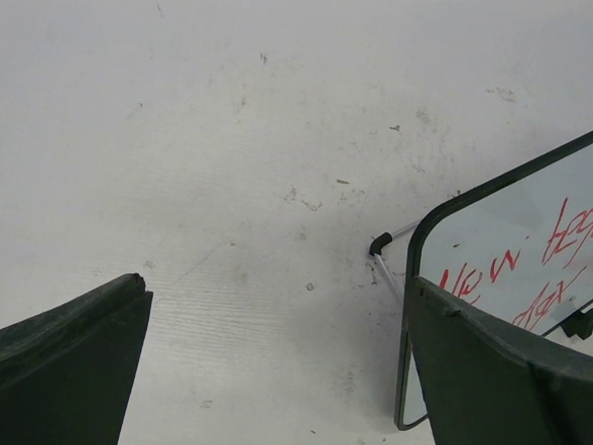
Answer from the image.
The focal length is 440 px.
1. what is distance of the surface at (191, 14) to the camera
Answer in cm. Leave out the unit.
45.6
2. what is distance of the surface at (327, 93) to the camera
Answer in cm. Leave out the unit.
45.8
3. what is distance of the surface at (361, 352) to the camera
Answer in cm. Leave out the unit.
37.0
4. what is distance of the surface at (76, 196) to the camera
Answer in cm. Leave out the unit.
36.3
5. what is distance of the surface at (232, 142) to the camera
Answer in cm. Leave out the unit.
41.3
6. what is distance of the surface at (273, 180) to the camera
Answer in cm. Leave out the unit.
40.8
